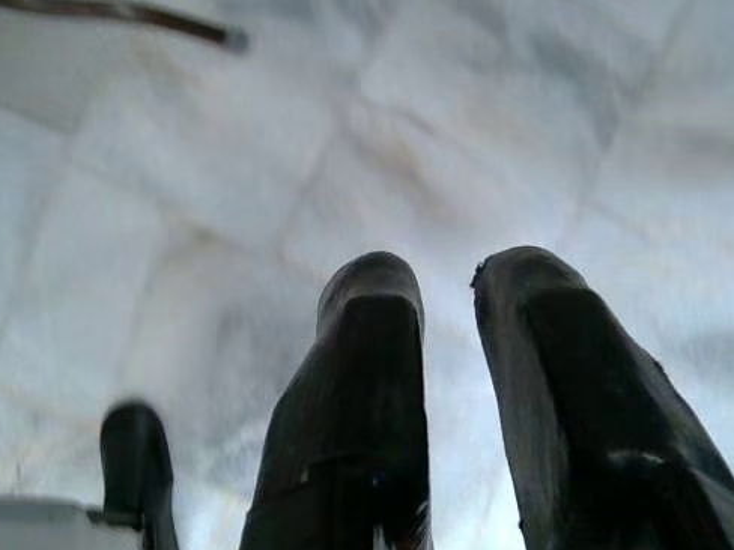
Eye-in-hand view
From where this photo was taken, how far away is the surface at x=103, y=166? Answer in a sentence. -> The z-distance from the camera to the surface at x=103, y=166 is 71.1cm.
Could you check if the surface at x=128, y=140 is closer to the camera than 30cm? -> No
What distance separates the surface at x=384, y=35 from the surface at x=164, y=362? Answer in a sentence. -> Measured point to point, the surface at x=384, y=35 and the surface at x=164, y=362 are 46.3cm apart.
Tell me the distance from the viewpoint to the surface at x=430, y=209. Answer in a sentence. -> The z-distance from the camera to the surface at x=430, y=209 is 68.7cm.
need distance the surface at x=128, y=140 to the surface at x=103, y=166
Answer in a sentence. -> A straight line from the surface at x=128, y=140 to the surface at x=103, y=166 would be 4.3cm long.
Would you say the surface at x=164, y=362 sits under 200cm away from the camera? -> Yes
